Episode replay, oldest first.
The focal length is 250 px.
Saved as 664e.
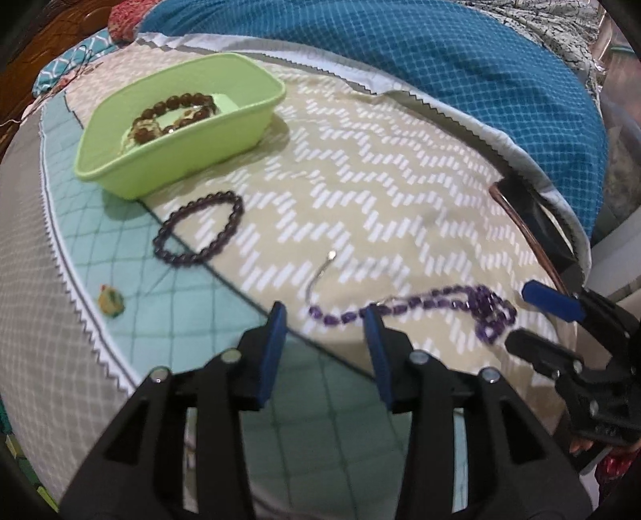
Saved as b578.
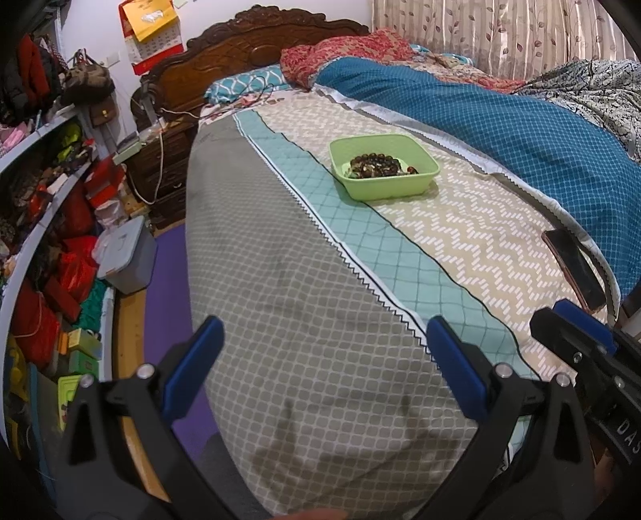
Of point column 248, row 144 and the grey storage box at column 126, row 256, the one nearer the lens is point column 248, row 144.
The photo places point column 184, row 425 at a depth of 582 mm.
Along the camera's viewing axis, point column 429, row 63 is 823 mm out.
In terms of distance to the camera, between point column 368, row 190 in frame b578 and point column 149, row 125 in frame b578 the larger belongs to point column 149, row 125 in frame b578.
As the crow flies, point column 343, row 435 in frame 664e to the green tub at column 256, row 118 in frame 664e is 195 mm.
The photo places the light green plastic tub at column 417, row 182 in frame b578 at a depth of 351 mm.
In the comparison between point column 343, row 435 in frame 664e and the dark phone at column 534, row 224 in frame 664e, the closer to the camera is point column 343, row 435 in frame 664e.
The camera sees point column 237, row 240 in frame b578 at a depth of 341 mm.
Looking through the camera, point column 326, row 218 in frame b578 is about 362 mm away.
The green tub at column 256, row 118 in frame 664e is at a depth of 151 mm.
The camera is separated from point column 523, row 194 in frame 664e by 207 mm.
